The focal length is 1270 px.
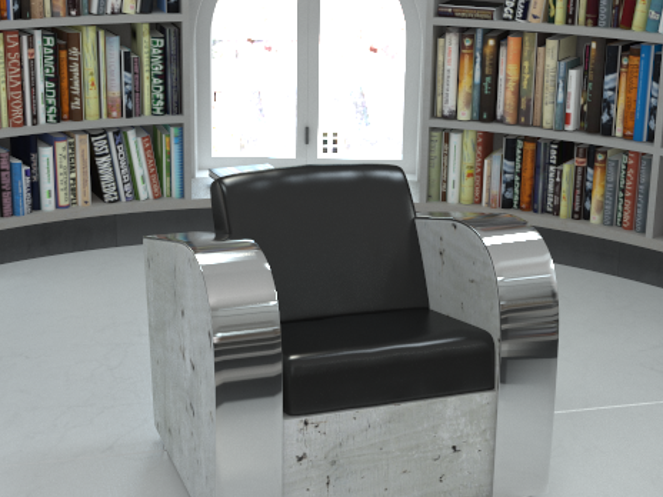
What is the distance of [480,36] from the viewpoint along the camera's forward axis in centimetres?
479

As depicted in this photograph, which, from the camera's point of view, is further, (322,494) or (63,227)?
(63,227)

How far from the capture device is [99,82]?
189 inches

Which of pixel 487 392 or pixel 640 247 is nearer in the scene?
pixel 487 392

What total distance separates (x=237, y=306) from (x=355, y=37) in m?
28.5

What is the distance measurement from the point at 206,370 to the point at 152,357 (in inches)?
24.1

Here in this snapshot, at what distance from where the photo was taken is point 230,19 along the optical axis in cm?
2949

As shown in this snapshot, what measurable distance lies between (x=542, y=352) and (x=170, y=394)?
2.97ft

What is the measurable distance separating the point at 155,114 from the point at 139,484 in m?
2.11

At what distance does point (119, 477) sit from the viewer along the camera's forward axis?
3.14 m

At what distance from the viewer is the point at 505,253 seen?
290cm

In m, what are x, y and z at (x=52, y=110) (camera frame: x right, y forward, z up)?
(-1.05, 4.71, 0.52)

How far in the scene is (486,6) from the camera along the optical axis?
4.77m

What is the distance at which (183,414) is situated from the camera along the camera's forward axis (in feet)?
9.77

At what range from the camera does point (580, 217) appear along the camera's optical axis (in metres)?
4.81

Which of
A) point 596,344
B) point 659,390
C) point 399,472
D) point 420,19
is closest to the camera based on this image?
point 399,472

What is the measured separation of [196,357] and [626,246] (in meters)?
2.34

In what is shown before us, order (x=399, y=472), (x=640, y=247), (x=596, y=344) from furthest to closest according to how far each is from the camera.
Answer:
(x=640, y=247)
(x=596, y=344)
(x=399, y=472)

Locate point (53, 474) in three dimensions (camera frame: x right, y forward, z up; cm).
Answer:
(-69, 315, -56)

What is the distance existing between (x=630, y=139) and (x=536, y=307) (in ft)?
6.28

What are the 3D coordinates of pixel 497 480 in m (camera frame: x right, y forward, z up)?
(0.39, 2.98, -0.54)

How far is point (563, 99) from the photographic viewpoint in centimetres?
470

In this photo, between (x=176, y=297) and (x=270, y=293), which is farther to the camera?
(x=176, y=297)
